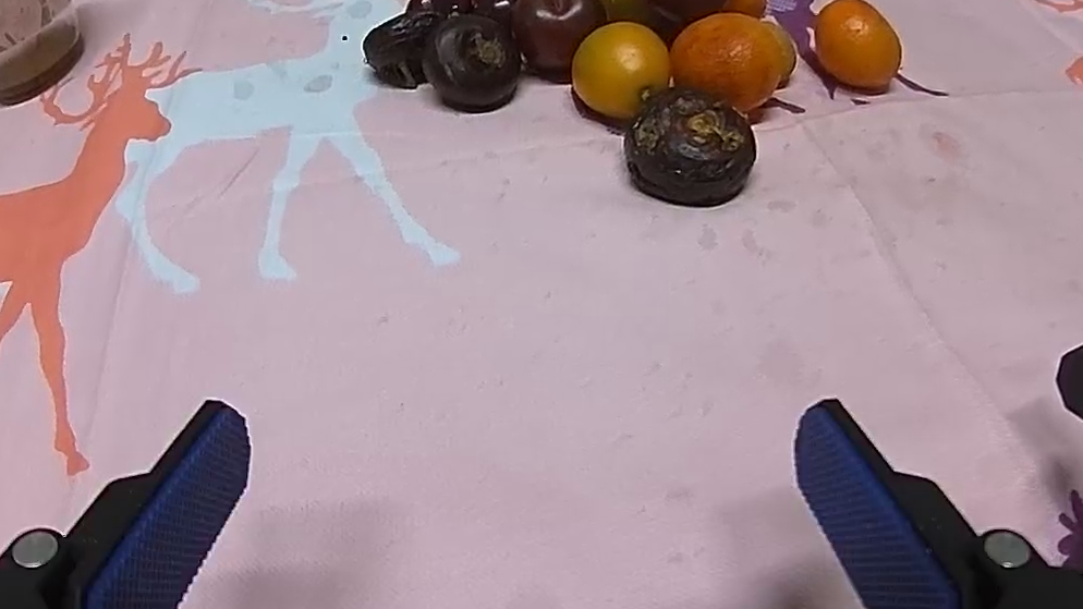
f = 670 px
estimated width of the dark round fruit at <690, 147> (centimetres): 4.2
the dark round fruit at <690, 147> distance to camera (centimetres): 21.0
